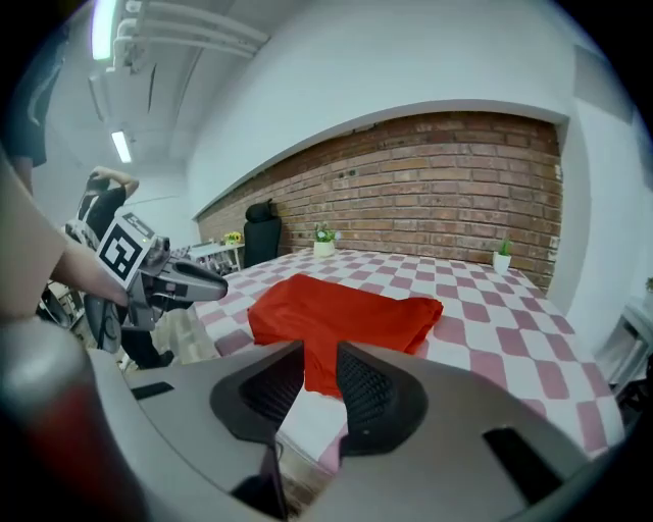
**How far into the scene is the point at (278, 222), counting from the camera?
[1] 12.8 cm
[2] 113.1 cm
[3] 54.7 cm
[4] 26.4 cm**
[2]

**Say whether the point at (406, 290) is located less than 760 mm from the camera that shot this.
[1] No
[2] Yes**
[2]

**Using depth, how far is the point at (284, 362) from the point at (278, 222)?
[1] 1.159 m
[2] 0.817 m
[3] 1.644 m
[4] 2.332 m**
[1]

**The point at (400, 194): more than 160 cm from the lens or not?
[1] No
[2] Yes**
[1]

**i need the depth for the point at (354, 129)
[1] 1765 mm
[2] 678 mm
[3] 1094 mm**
[2]

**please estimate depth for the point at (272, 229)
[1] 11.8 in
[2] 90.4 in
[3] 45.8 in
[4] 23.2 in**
[3]

